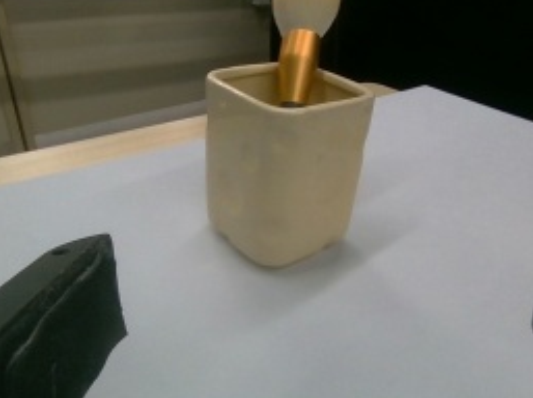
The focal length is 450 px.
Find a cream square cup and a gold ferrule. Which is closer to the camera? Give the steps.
Cream square cup: at (285, 152), depth: about 23.9 cm
Gold ferrule: at (299, 48), depth: about 28.1 cm
Compare the depths: 23.9 < 28.1
Closer to the camera: cream square cup
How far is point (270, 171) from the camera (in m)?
0.246
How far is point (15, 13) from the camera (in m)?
1.216
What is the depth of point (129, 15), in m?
1.432
